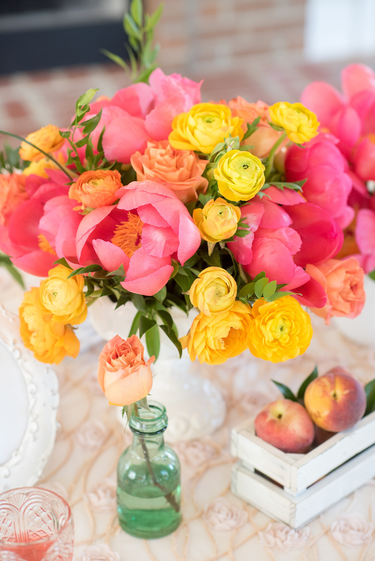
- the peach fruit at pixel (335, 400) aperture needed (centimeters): 6.9
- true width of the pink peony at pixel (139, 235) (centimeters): 11.9
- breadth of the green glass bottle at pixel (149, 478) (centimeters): 6.7
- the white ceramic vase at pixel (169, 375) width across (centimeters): 16.0
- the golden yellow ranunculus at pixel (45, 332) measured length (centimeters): 8.1
